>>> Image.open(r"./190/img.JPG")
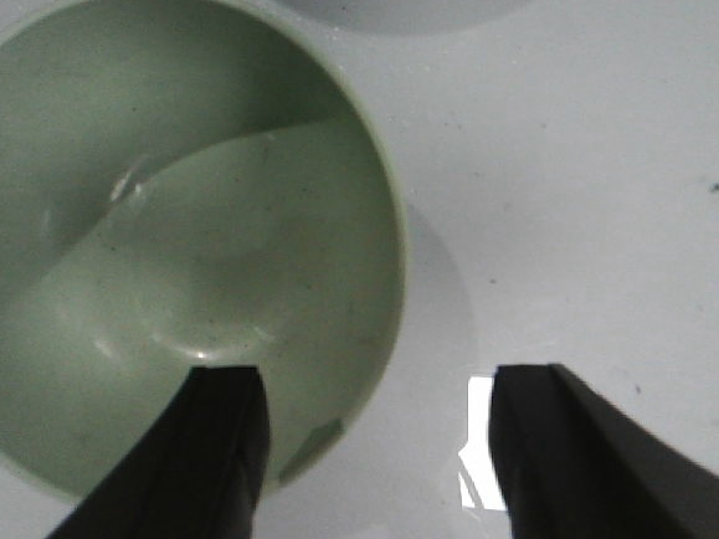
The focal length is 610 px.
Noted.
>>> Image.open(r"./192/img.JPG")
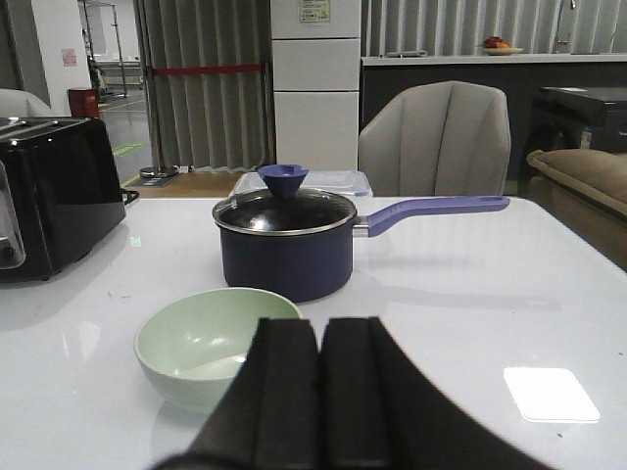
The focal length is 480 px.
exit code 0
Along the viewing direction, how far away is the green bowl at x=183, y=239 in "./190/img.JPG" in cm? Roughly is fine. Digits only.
22
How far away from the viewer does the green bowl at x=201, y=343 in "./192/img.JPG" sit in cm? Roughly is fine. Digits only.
47
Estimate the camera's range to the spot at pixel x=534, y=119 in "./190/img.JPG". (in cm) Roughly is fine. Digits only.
21
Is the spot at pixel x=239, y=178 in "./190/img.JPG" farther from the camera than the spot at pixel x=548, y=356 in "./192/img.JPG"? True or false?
false
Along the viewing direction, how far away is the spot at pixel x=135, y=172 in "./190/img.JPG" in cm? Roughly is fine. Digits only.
22
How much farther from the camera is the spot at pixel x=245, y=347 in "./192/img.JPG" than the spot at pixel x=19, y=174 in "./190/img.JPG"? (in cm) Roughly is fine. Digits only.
27
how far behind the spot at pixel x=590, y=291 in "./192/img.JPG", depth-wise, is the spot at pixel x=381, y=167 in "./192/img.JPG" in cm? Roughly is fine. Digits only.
108
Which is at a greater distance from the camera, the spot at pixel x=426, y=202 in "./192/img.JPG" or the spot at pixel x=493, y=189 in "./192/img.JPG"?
spot at pixel x=493, y=189 in "./192/img.JPG"
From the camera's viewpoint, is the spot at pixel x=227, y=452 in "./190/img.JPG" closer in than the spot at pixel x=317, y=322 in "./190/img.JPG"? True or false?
true
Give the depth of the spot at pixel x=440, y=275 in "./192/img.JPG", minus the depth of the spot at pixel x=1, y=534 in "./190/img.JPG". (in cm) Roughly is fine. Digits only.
38
